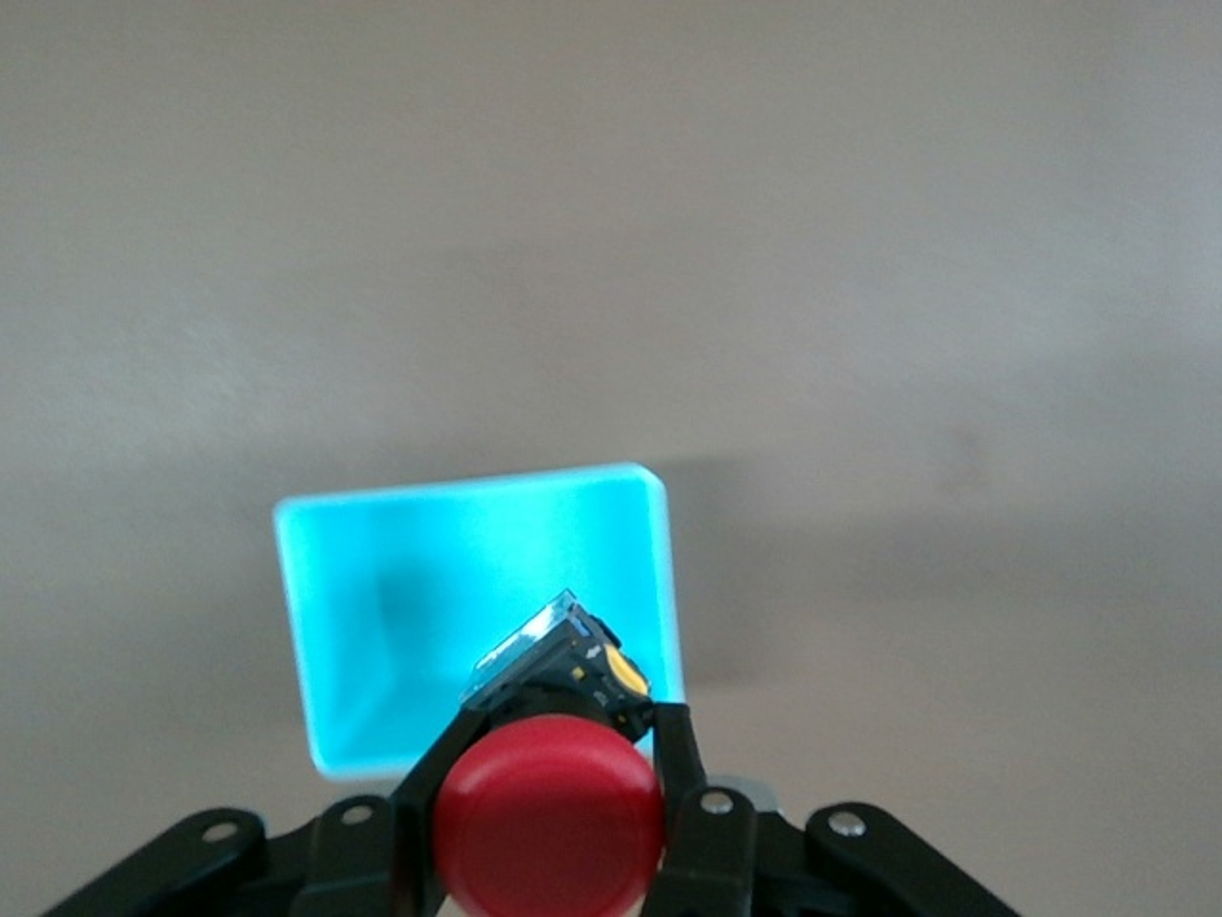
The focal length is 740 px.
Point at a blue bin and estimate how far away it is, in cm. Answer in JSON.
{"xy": [409, 581], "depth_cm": 35.6}
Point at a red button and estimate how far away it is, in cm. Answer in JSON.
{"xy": [548, 807], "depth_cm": 12.5}
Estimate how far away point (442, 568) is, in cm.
35.5
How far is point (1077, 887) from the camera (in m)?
0.37
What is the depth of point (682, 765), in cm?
13.2
